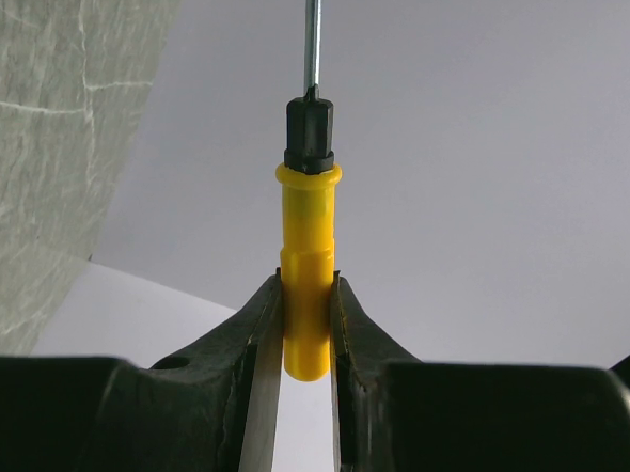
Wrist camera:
Operator: What's the 3D distance the spot at pixel <560, 349> to the spot at pixel <597, 127>?
[a] 331 mm
[b] 144 mm
[c] 218 mm
[d] 503 mm
Robot: [d] 503 mm
Operator: What's the 3D distance the spot at pixel <414, 199> to the spot at pixel <145, 143>?
[a] 149 mm
[b] 263 mm
[c] 463 mm
Robot: [c] 463 mm
Operator: What's the 3D distance the spot at pixel <238, 246> to the spot at pixel <294, 89>?
[a] 67 mm
[b] 143 mm
[c] 307 mm
Robot: [c] 307 mm
Operator: How far is the spot at pixel <414, 199> from me, looking through this camera?
[a] 414 mm
[b] 735 mm
Robot: [b] 735 mm
Operator: I need to know: is the spot at pixel <467, 454> nearer the camera than the spot at pixel <560, 349> is?
[a] No
[b] Yes
Robot: [b] Yes
Operator: Could you check if the spot at pixel <294, 89> is closer to the camera than 1000 mm?
[a] No
[b] Yes
Robot: [b] Yes
